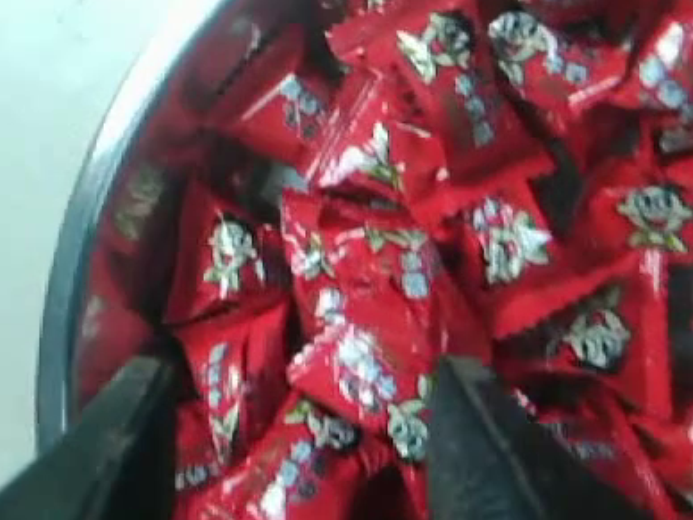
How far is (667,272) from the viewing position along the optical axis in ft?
0.56

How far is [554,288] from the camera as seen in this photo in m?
0.17

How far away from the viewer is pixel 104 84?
0.728 feet

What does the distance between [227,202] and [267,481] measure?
6.1cm

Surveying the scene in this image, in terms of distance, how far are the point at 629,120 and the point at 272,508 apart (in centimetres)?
10.0

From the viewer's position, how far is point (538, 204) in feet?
0.57

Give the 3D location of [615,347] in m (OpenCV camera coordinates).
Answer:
(0.051, 0.016, 0.171)

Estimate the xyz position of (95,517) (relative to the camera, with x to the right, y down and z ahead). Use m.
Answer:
(-0.022, 0.023, 0.079)

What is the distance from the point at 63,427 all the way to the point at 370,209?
0.259ft

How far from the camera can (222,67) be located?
0.18m

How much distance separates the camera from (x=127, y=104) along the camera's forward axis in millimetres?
178

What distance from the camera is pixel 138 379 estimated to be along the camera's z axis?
4.22 inches

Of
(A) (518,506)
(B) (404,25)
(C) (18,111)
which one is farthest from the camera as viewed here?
(C) (18,111)

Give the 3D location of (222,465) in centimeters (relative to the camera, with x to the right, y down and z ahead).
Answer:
(-2.5, 4.1, 18.1)

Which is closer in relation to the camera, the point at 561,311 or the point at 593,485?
the point at 593,485

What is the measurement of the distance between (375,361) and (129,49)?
0.10m

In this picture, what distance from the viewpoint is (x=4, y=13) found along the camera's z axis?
0.23 metres

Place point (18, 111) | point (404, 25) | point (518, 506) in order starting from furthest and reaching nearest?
point (18, 111) > point (404, 25) > point (518, 506)

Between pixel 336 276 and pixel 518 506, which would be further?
pixel 336 276

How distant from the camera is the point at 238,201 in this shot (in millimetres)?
199

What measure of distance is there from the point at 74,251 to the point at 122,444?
0.326 feet

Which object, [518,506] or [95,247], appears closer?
[518,506]

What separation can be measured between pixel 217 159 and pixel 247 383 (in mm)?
50
